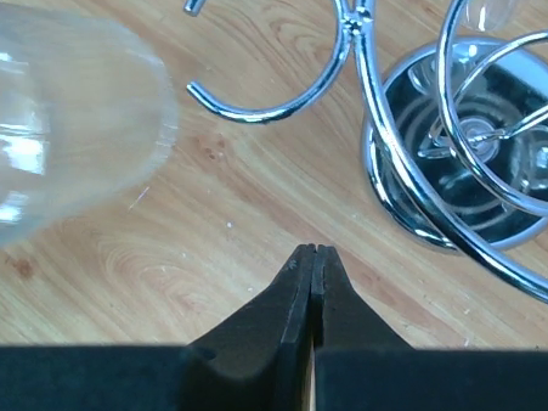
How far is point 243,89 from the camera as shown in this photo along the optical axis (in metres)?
0.380

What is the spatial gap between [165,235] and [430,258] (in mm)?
190

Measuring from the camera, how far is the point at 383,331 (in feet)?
0.282

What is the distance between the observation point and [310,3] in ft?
1.211

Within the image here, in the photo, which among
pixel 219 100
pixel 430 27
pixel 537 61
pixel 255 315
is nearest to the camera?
pixel 255 315

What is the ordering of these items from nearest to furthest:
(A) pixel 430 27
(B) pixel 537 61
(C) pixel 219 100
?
(B) pixel 537 61, (A) pixel 430 27, (C) pixel 219 100

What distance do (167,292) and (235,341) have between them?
1.043 feet

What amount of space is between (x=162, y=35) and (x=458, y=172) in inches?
9.29

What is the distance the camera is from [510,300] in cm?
33.6

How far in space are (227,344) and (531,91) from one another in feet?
1.025

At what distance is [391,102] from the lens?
33.9cm

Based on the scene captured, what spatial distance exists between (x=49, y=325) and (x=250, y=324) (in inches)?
14.35

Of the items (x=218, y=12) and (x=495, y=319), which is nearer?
(x=495, y=319)

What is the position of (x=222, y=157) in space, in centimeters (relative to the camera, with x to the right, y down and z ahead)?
(-3.5, -3.5, 38.2)

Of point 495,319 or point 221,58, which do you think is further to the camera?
point 221,58

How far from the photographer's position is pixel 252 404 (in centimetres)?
4.7

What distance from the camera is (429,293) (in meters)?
0.348

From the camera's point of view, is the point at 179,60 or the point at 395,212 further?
the point at 179,60

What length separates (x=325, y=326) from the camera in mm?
88

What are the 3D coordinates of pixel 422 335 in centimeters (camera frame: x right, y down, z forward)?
(10.2, 8.8, 34.9)

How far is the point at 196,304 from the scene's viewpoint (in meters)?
0.386

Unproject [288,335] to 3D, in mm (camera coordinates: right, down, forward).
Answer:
(3, 21, 85)

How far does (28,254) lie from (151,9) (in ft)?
0.672
